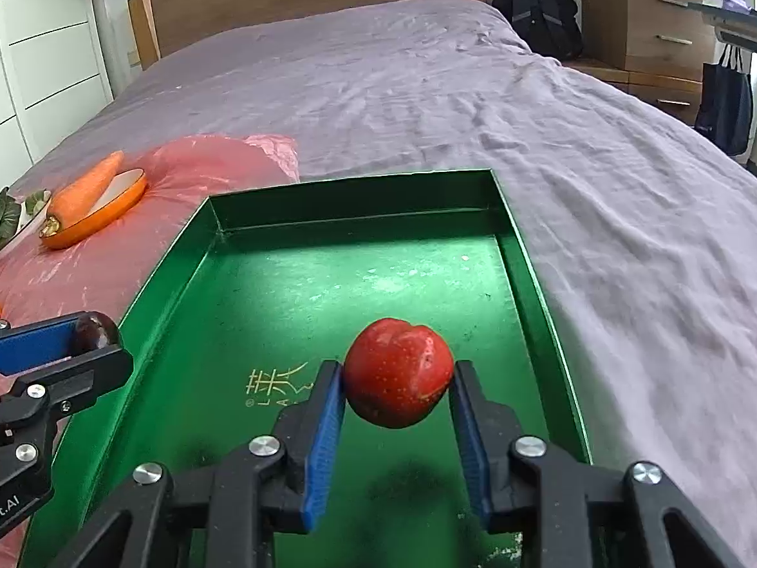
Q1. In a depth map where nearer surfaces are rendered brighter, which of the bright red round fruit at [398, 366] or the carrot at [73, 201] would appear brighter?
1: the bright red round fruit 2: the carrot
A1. 1

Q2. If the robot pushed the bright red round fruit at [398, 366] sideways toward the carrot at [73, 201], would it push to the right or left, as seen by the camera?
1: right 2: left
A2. 2

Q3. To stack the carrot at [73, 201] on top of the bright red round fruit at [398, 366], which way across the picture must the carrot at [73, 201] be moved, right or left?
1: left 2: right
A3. 2

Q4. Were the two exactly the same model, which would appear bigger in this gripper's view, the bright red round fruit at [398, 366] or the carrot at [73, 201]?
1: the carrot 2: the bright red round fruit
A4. 2

